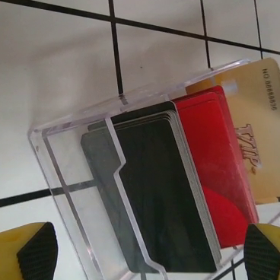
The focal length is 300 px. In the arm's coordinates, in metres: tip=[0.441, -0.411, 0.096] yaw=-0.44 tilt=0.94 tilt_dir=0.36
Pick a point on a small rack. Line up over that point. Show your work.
Small rack: at (68, 171)
Where the gripper would land: (38, 212)
Gap right in the image ~ 0.014 m
Gap up in the image ~ 0.021 m
Image right, in the arm's axes = (cos(yaw), sin(yaw)) = (cos(-0.44), sin(-0.44)) = (0.905, -0.426)
Image up, in the arm's axes = (-sin(yaw), cos(yaw)) = (0.426, 0.905)
Move = gap right * image right + gap up * image up = 0.014 * (0.905, -0.426) + 0.021 * (0.426, 0.905) = (0.022, 0.013) m
Target = tip + move = (0.441, -0.411) + (0.022, 0.013) = (0.463, -0.398) m
Length of the move = sqrt(0.022**2 + 0.013**2) = 0.026 m
Lined up to begin with (within 0.02 m)? 0.026 >= 0.02, so no
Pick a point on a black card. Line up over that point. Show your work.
Black card: at (155, 194)
Where the gripper would land: (38, 212)
Gap right in the image ~ 0.037 m
Gap up in the image ~ 0.011 m
Image right, in the arm's axes = (cos(yaw), sin(yaw)) = (cos(-0.44), sin(-0.44)) = (0.905, -0.426)
Image up, in the arm's axes = (-sin(yaw), cos(yaw)) = (0.426, 0.905)
Move = gap right * image right + gap up * image up = 0.037 * (0.905, -0.426) + 0.011 * (0.426, 0.905) = (0.038, -0.006) m
Target = tip + move = (0.441, -0.411) + (0.038, -0.006) = (0.479, -0.417) m
Length of the move = sqrt(0.038**2 + (-0.006)**2) = 0.038 m
Lined up to begin with (within 0.02 m)? 0.038 >= 0.02, so no
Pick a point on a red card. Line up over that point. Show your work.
Red card: at (220, 156)
Where the gripper would land: (38, 212)
Gap right in the image ~ 0.070 m
Gap up in the image ~ 0.030 m
Image right, in the arm's axes = (cos(yaw), sin(yaw)) = (cos(-0.44), sin(-0.44)) = (0.905, -0.426)
Image up, in the arm's axes = (-sin(yaw), cos(yaw)) = (0.426, 0.905)
Move = gap right * image right + gap up * image up = 0.070 * (0.905, -0.426) + 0.030 * (0.426, 0.905) = (0.076, -0.003) m
Target = tip + move = (0.441, -0.411) + (0.076, -0.003) = (0.517, -0.414) m
Length of the move = sqrt(0.076**2 + (-0.003)**2) = 0.076 m
Lined up to begin with (within 0.02 m)? 0.076 >= 0.02, so no
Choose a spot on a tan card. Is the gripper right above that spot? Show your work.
Tan card: at (273, 133)
Where the gripper would land: (38, 212)
Gap right in the image ~ 0.110 m
Gap up in the image ~ 0.044 m
Image right, in the arm's axes = (cos(yaw), sin(yaw)) = (cos(-0.44), sin(-0.44)) = (0.905, -0.426)
Image up, in the arm's axes = (-sin(yaw), cos(yaw)) = (0.426, 0.905)
Move = gap right * image right + gap up * image up = 0.110 * (0.905, -0.426) + 0.044 * (0.426, 0.905) = (0.118, -0.007) m
Target = tip + move = (0.441, -0.411) + (0.118, -0.007) = (0.559, -0.418) m
Length of the move = sqrt(0.118**2 + (-0.007)**2) = 0.118 m
Lined up (within 0.02 m)? 0.118 >= 0.02, so no
